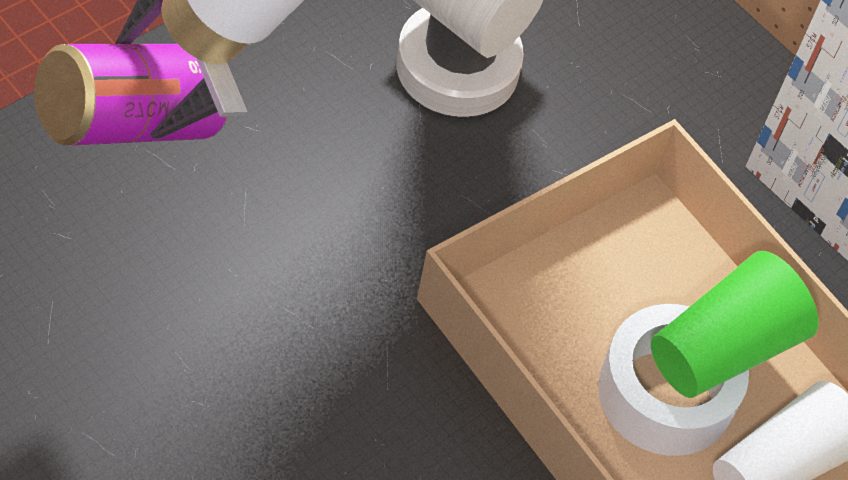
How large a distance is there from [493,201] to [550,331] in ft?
0.449

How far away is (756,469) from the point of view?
4.419 ft

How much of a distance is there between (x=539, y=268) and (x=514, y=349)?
3.30 inches

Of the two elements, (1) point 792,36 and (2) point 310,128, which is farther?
(1) point 792,36

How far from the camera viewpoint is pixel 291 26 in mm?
1611

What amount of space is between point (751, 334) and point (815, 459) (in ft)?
0.364

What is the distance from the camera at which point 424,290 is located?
1.445m

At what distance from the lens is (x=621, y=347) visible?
1.403m

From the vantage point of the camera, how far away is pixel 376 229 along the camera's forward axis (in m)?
1.500

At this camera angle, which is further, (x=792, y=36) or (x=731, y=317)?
(x=792, y=36)

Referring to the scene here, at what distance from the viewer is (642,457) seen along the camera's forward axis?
1406mm

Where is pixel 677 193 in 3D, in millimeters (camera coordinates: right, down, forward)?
(222, -41, 1546)

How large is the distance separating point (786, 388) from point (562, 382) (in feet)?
0.616

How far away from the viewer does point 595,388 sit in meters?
1.436

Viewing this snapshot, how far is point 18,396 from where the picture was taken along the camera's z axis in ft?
4.521

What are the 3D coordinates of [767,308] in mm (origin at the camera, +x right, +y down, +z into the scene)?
(264, 53, 1355)

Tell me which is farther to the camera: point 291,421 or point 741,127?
point 741,127
